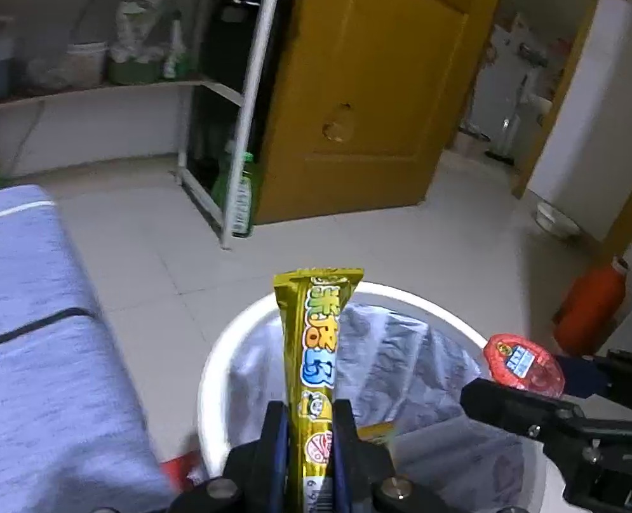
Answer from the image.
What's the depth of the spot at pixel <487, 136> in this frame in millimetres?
3030 millimeters
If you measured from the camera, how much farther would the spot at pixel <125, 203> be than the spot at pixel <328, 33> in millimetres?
199 millimeters
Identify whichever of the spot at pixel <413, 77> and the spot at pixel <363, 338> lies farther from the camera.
the spot at pixel <413, 77>
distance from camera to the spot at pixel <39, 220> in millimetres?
262 millimeters
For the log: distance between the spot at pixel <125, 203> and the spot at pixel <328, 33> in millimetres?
758 millimeters
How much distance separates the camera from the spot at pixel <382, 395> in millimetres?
352 millimeters
